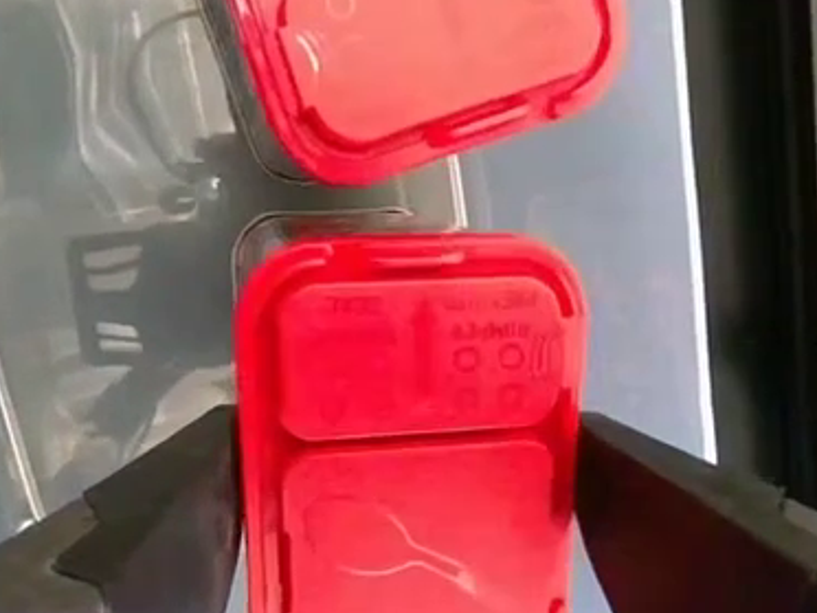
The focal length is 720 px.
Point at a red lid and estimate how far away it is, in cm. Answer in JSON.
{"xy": [411, 332], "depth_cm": 8.7}
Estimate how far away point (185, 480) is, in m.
0.080
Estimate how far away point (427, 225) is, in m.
0.179
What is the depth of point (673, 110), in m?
0.185
